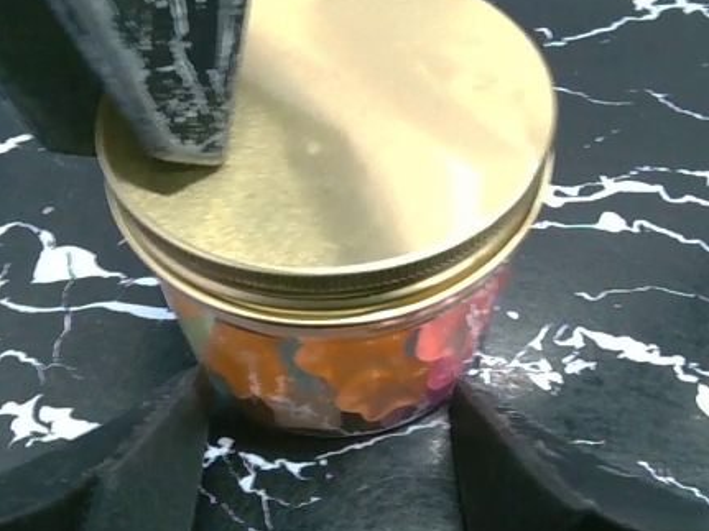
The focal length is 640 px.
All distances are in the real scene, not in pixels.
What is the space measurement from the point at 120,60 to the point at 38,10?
32 mm

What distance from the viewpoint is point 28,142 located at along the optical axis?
212 millimetres

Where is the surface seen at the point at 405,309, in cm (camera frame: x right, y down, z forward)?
(0.8, 0.7, 9.9)

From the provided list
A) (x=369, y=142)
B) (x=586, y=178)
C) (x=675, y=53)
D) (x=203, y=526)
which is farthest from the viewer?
(x=675, y=53)

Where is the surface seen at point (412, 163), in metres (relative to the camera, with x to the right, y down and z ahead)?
(0.009, -0.016, 0.104)

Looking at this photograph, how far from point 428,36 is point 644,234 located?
3.74 inches

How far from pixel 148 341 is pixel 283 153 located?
0.083m

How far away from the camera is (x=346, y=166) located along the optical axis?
10.4 centimetres

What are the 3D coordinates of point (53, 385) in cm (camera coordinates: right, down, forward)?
(-7.7, 3.1, 16.0)

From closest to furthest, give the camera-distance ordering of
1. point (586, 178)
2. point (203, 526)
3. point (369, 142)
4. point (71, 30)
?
point (71, 30) → point (369, 142) → point (203, 526) → point (586, 178)

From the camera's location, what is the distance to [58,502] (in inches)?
2.87

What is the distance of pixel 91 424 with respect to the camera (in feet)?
0.502

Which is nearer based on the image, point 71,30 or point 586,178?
point 71,30

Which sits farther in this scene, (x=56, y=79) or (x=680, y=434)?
(x=680, y=434)

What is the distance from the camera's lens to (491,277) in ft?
0.355

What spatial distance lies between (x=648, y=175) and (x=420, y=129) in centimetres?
11.3

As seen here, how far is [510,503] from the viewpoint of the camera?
0.107 meters

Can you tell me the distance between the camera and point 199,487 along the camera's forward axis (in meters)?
0.138

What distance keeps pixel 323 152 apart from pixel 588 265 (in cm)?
9.9

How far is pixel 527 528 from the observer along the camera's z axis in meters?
0.100

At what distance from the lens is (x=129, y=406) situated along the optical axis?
156mm
